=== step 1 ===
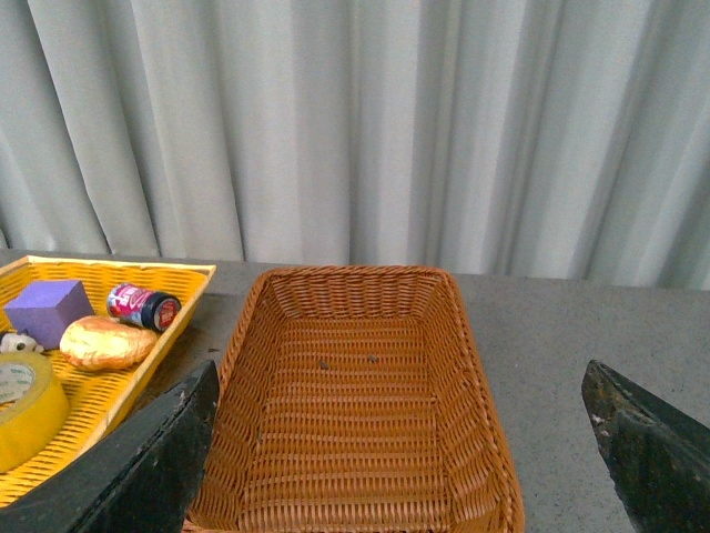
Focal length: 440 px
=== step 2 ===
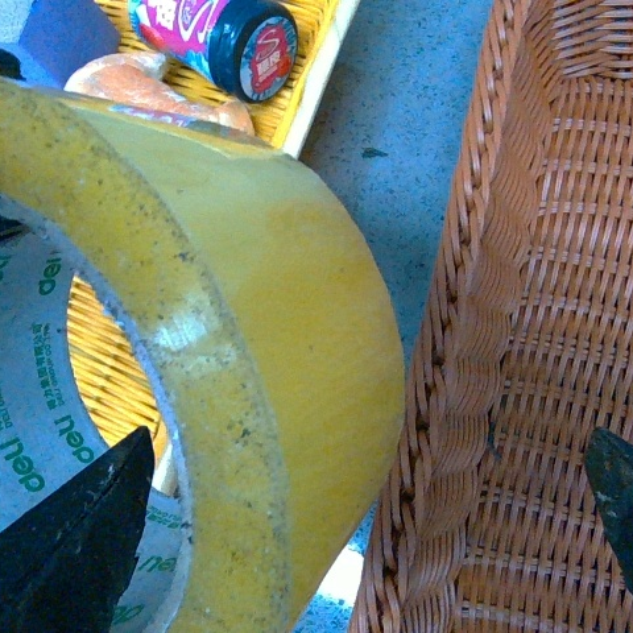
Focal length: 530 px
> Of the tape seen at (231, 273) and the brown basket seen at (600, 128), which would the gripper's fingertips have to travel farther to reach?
the brown basket
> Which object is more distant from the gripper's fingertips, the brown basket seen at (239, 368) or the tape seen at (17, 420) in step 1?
the tape
